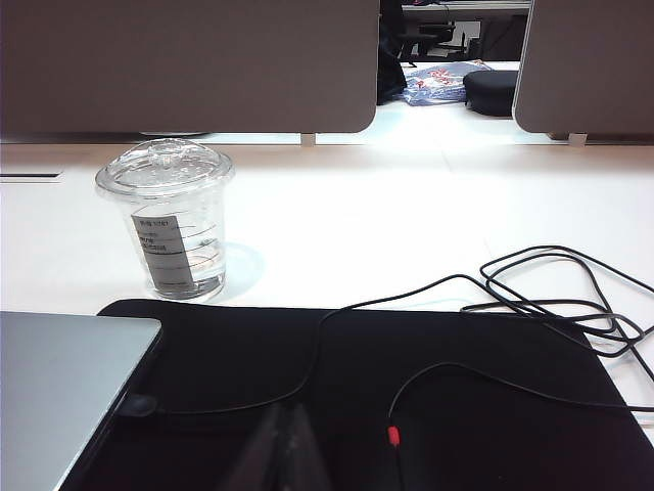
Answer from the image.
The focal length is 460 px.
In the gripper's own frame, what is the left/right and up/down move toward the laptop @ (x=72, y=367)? Left by 152 millimeters, then down by 130 millimeters.
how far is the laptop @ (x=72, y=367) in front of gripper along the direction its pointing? 136 millimeters.
